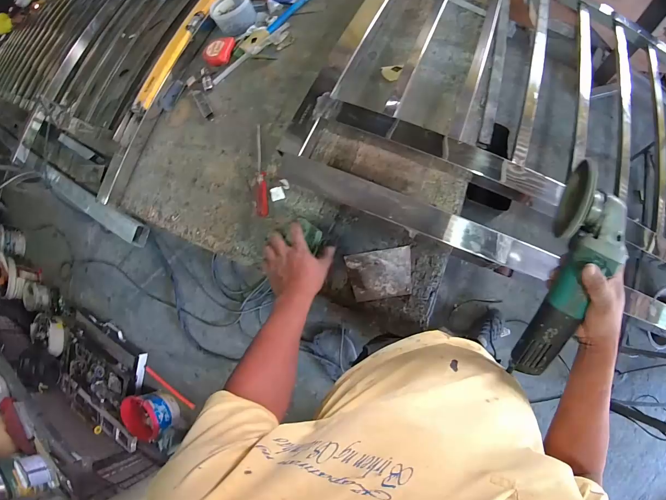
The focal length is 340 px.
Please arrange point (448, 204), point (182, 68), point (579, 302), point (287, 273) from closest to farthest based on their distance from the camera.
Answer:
point (579, 302), point (287, 273), point (448, 204), point (182, 68)

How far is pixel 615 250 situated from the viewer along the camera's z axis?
0.28 m

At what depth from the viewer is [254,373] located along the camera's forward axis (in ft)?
1.37

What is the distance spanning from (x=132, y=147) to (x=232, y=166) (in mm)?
327

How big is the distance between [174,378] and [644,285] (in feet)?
6.80

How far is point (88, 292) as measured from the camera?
1451 mm

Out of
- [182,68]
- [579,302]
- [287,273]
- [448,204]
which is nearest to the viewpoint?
[579,302]

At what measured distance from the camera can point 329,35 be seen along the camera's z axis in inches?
27.26

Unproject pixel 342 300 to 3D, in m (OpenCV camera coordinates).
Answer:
(0.017, 0.094, 0.618)

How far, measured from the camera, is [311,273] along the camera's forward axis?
55.6 centimetres

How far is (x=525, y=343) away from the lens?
38.7cm

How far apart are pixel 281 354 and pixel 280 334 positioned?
29 millimetres

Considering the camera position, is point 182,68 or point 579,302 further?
point 182,68

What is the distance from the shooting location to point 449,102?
0.62 metres

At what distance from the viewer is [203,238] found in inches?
26.94

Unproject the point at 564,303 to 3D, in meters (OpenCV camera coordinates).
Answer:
(0.279, 0.075, 0.340)

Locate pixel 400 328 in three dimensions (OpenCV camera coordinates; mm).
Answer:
(119, 144, 591)

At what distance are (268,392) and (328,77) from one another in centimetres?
55.6

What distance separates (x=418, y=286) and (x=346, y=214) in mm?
193

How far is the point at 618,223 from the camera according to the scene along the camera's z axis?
280 mm

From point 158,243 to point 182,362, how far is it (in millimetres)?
549

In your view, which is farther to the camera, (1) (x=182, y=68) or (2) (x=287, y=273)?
(1) (x=182, y=68)
